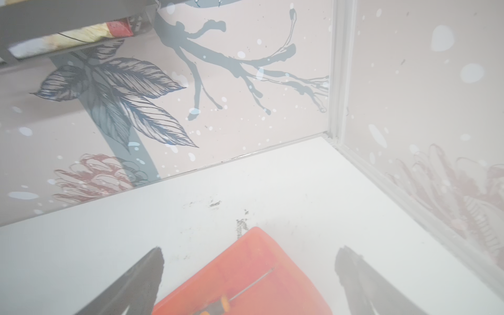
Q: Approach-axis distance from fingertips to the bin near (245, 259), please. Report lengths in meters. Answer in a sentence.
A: The axial distance from the jaws to the bin near (245, 259) is 0.110 metres.
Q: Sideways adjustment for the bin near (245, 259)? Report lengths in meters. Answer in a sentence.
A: With respect to the gripper tips, the lateral displacement of the bin near (245, 259) is 0.006 metres to the left.
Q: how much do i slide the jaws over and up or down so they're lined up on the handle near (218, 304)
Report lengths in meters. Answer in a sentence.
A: The gripper is lined up with the handle near (218, 304) once it moves 0.041 metres to the left and 0.179 metres down.
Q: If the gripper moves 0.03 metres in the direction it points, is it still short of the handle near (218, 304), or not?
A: yes
